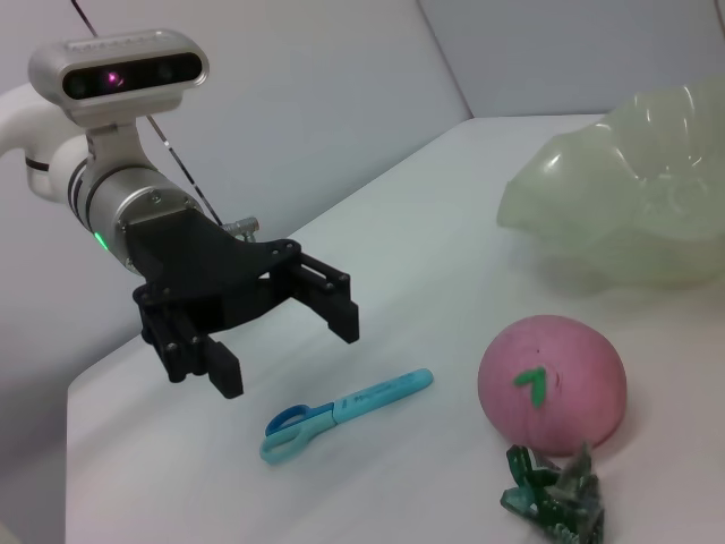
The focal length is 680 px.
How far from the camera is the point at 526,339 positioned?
1.071 feet

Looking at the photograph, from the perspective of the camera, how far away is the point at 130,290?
2.675 feet

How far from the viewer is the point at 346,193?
0.899m

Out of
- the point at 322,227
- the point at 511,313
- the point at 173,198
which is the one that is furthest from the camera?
the point at 322,227

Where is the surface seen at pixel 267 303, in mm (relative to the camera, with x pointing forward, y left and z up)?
(356, 53, -15)

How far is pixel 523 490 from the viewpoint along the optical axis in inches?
11.71

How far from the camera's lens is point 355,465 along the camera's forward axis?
1.315 feet

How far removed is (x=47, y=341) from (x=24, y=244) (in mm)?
113

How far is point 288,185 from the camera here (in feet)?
2.872

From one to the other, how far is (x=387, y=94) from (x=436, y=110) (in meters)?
0.070

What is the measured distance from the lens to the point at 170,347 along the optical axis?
1.003ft

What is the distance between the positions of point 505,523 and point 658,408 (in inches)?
3.58

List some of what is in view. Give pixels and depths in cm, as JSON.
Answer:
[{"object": "crumpled green plastic scrap", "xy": [555, 494], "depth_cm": 28.4}, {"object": "pink peach", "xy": [552, 384], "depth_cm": 31.1}]

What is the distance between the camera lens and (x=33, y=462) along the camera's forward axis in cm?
80.7

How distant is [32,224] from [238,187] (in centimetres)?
23.4

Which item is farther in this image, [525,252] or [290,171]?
[290,171]

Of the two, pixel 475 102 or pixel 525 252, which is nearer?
pixel 525 252

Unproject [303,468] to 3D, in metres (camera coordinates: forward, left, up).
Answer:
(0.423, 0.041, -0.120)
